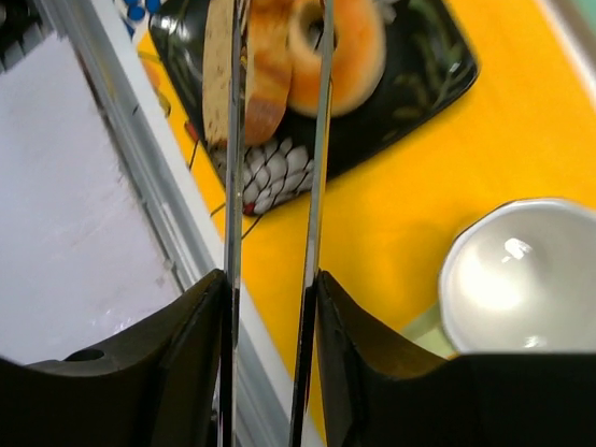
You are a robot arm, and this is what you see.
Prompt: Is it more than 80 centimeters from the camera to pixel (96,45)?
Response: no

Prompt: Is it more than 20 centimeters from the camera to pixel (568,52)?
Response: yes

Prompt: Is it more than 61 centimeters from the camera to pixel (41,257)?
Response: no

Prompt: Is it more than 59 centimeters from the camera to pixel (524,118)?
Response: no

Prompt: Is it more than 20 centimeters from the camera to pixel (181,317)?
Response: no

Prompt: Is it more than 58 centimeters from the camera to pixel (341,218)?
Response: no

